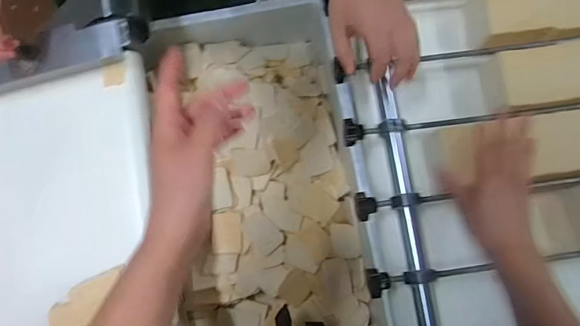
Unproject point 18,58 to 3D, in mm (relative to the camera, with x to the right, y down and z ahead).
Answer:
(-416, -159, 650)

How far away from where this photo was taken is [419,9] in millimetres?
685

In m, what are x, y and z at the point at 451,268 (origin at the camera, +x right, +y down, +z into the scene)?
(0.202, 0.133, 0.558)

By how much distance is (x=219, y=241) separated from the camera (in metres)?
0.79

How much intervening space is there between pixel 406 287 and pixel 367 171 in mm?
174

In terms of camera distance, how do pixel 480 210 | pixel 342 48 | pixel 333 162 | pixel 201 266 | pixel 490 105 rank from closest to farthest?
pixel 480 210
pixel 342 48
pixel 490 105
pixel 201 266
pixel 333 162

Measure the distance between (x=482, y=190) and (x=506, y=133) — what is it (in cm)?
8.4

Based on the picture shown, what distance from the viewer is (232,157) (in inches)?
31.97

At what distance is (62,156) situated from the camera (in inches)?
25.54

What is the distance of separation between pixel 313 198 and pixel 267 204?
90mm

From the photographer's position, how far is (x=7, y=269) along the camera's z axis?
620 mm

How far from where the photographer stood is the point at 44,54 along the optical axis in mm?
656

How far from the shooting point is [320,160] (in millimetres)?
857

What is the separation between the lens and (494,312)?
537 millimetres

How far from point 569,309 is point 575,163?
0.59m

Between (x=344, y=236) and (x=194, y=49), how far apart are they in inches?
18.67

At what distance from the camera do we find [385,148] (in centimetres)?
57.3

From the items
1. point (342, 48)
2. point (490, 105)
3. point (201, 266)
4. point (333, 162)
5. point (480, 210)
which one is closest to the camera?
point (480, 210)

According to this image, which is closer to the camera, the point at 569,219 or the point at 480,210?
the point at 480,210

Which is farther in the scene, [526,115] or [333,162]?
[333,162]

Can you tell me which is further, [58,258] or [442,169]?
[58,258]

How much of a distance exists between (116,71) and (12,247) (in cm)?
30.7

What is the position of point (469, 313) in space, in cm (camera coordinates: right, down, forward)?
(22.7, 19.2, 56.5)
